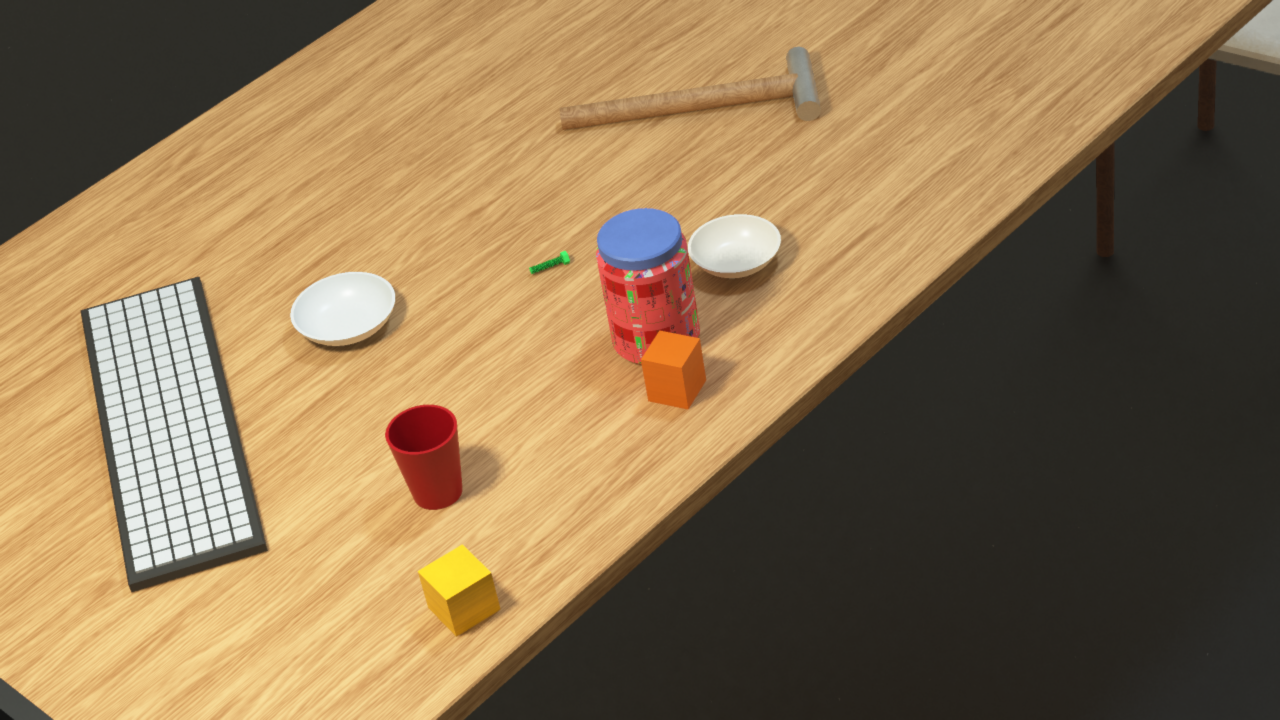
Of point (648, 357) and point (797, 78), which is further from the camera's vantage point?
point (797, 78)

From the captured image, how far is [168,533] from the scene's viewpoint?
215.1 cm

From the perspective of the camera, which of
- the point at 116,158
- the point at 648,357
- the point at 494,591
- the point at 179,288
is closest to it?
the point at 494,591

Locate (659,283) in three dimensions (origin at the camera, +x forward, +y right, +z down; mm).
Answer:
(2189, 19, -73)

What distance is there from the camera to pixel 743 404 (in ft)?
7.217

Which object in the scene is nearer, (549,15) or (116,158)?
(549,15)

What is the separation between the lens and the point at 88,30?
4.674 meters

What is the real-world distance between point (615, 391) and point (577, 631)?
1064mm

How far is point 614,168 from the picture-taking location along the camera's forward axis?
2518 mm

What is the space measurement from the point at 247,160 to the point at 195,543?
0.637 meters

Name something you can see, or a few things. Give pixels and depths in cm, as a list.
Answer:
- bolt (551, 262): 239.2 cm

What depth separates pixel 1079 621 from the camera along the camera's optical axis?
3.129 m

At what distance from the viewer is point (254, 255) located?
2.487 meters

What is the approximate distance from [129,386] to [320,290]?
22.1cm

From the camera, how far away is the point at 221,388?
90.61 inches

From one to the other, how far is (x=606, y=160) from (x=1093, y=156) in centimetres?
52.9

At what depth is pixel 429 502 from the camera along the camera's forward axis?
213.9 cm

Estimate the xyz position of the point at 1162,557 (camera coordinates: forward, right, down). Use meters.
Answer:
(3.197, 0.729, 0.276)
